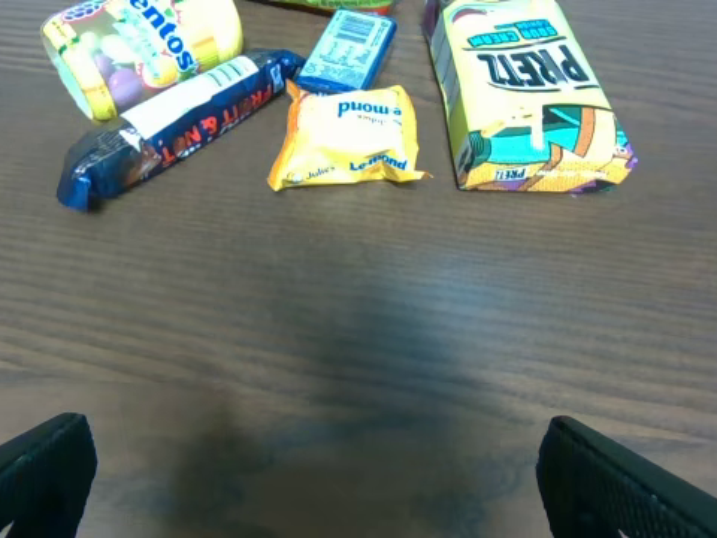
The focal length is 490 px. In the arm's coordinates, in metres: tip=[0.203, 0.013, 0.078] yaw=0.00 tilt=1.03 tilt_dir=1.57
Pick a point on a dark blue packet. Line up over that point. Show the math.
Dark blue packet: pixel (141, 142)
Spot straight below the gripper: (307, 502)
Error right in the picture ≈ -0.082 m
Error up in the picture ≈ 0.151 m
Picture right, in the arm's axes = (cos(yaw), sin(yaw)) = (cos(0.00), sin(0.00)) = (1.000, 0.000)
Picture up, in the arm's axes = (-sin(yaw), cos(yaw)) = (0.000, 1.000)
Move = error right × picture right + error up × picture up = -0.082 × (1.000, 0.000) + 0.151 × (0.000, 1.000) = (-0.082, 0.151) m
Goal = tip + move = (0.203, 0.013) + (-0.082, 0.151) = (0.121, 0.164) m
Length of the move = √((-0.082)² + 0.151²) = 0.172 m
Lined up to begin with (within 0.02 m)? 0.172 ≥ 0.02, so no
